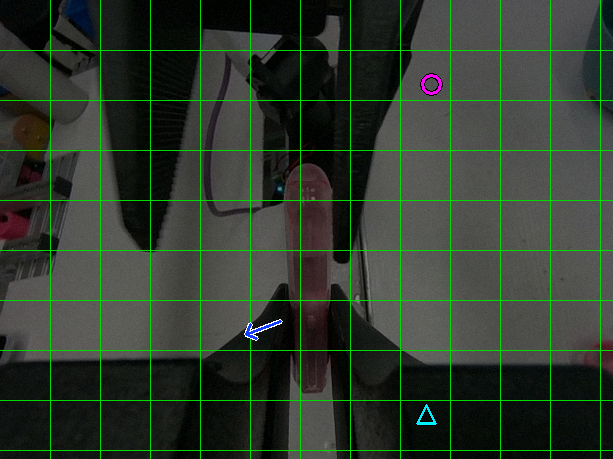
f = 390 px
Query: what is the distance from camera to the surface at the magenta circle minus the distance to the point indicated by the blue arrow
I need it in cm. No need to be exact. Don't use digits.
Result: forty centimetres
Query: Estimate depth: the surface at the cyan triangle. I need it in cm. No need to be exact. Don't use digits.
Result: three centimetres
